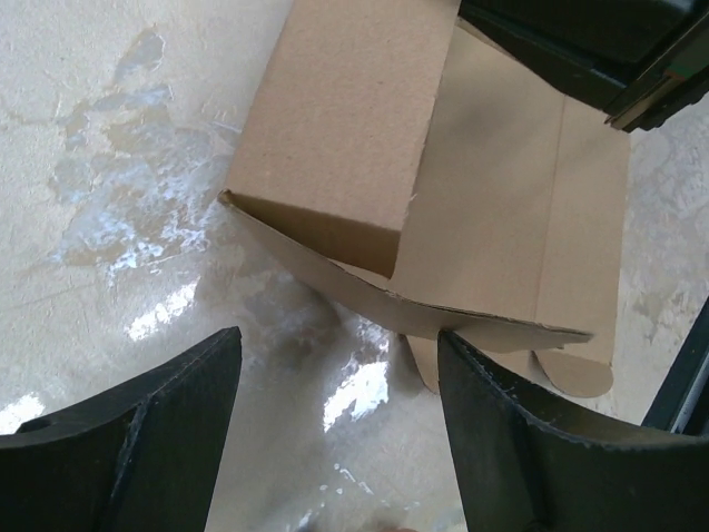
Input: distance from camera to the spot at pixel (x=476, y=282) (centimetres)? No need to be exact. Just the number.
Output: 24
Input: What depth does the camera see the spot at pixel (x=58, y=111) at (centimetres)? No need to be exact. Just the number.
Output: 18
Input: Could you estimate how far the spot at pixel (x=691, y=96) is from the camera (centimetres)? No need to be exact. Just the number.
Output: 12
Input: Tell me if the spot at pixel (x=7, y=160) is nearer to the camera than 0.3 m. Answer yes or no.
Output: yes
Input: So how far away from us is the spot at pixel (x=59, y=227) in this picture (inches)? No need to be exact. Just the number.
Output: 7
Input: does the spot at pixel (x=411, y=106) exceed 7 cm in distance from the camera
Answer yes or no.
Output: yes
